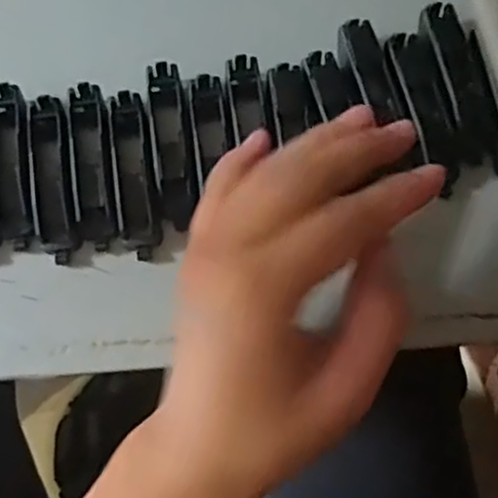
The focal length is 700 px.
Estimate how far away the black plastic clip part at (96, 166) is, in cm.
31.6
